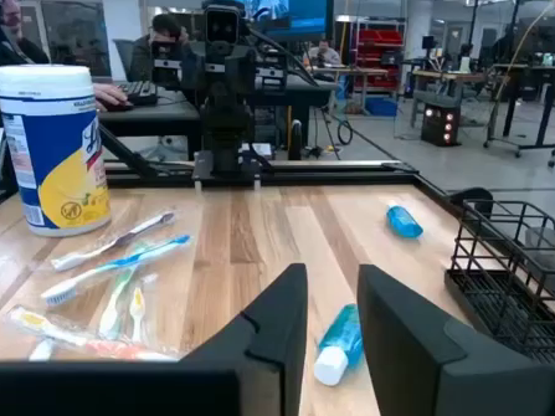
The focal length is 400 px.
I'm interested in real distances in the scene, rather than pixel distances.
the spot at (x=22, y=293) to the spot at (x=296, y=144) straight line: 52.2 in.
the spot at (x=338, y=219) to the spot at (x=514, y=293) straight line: 10.9 in.
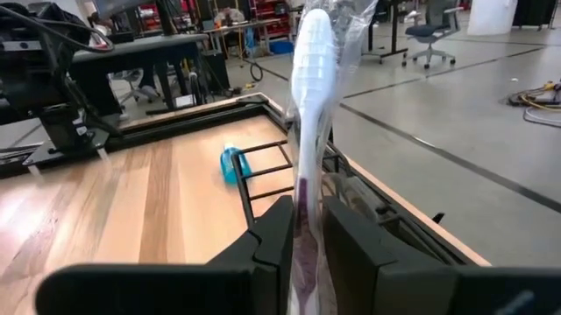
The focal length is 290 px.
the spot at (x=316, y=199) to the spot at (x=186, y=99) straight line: 142.2 in.
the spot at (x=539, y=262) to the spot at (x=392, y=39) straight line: 165.1 in.
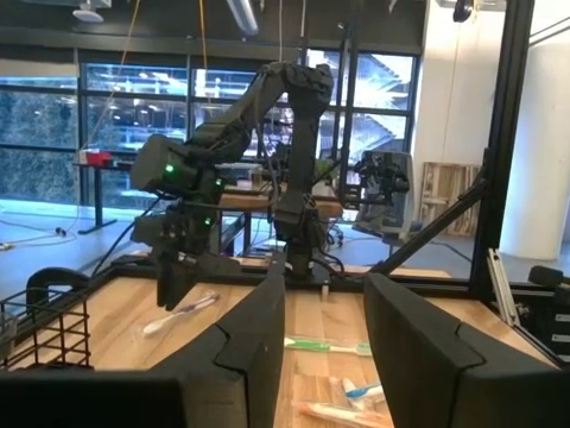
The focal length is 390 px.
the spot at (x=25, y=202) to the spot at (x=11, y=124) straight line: 34.3 in.
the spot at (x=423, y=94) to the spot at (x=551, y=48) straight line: 48.9 in.
